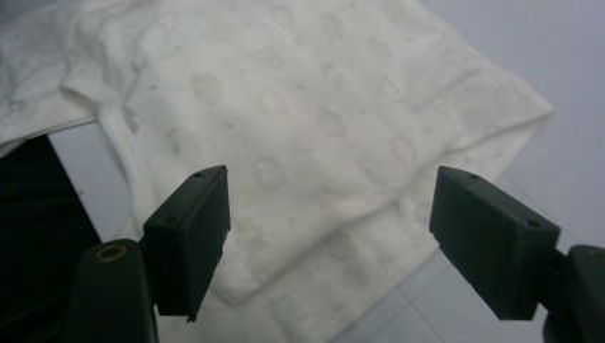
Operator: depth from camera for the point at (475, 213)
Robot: About 7.9 centimeters.
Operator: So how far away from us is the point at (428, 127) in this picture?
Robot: About 17.4 centimeters.
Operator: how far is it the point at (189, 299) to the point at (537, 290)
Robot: About 7.7 centimeters.
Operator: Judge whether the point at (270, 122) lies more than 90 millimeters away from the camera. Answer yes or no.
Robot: Yes.
